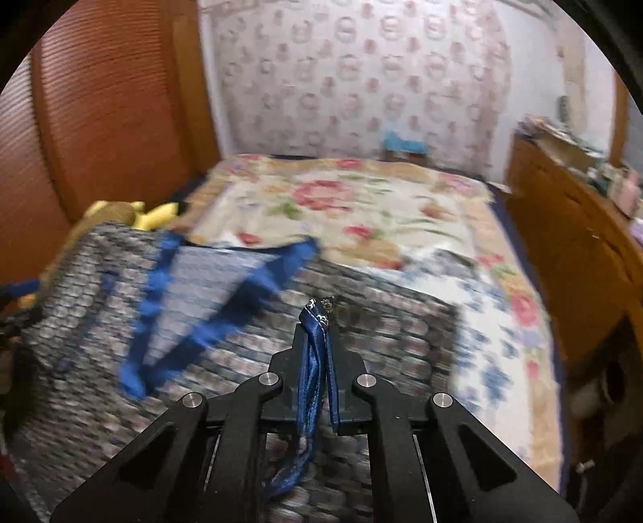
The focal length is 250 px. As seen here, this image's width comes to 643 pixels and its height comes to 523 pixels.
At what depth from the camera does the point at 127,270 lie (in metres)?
0.267

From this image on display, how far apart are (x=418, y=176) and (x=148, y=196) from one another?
4.111 feet

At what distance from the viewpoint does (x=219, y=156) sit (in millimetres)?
2047

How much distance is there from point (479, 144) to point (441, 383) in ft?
6.366

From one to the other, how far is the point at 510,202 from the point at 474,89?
88.7 cm

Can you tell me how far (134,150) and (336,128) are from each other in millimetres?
1434

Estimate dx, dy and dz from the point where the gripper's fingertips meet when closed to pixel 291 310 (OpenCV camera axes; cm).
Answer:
(-2.1, 0.0, 7.7)

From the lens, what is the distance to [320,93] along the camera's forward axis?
5.013 feet

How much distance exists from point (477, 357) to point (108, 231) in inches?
19.51

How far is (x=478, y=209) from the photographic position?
84.5 centimetres

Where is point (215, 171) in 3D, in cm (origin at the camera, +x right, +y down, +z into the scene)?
(-53.8, -51.4, 119.1)

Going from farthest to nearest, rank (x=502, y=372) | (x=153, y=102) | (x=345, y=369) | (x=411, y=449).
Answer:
(x=153, y=102) > (x=502, y=372) > (x=345, y=369) > (x=411, y=449)

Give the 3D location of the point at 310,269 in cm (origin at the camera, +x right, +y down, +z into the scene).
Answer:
(-0.5, 0.3, 22.9)

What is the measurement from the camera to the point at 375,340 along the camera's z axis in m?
0.180

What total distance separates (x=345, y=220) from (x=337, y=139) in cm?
126.3

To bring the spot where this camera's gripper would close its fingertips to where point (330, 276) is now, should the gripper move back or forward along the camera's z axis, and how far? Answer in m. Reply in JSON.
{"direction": "forward", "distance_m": 0.097}

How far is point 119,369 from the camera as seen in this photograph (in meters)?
0.172

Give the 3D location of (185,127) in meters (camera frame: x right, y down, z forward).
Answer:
(-0.675, -0.722, 1.009)

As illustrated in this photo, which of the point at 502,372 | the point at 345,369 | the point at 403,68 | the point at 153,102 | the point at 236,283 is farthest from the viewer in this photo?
the point at 403,68

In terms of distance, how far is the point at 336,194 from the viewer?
0.957 metres

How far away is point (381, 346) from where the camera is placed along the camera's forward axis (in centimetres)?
17.5

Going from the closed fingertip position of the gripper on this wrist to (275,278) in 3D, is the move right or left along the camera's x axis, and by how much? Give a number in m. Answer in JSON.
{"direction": "left", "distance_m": 0.038}

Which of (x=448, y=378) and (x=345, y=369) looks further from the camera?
(x=448, y=378)

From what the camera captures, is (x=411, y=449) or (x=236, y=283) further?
(x=236, y=283)

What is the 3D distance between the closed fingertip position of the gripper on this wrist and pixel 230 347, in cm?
10.1

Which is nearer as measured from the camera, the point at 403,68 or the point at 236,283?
the point at 236,283

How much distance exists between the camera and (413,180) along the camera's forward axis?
1.027 meters
